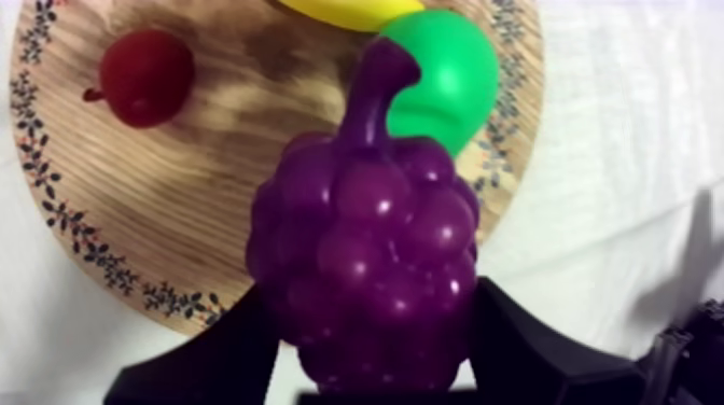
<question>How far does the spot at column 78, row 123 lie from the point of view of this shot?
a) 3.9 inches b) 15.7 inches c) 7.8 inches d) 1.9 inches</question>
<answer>c</answer>
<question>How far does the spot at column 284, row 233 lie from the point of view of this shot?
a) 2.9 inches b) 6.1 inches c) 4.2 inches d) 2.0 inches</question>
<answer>c</answer>
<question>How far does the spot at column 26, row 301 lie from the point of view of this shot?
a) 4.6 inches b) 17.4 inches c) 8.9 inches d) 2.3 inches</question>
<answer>c</answer>
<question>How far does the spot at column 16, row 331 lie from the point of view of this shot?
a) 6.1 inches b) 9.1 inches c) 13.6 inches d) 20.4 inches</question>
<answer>b</answer>
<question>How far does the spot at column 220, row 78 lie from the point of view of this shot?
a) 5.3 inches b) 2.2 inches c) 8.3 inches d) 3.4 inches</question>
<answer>c</answer>
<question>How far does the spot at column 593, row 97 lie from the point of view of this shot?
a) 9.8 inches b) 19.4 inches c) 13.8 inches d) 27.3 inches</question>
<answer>a</answer>
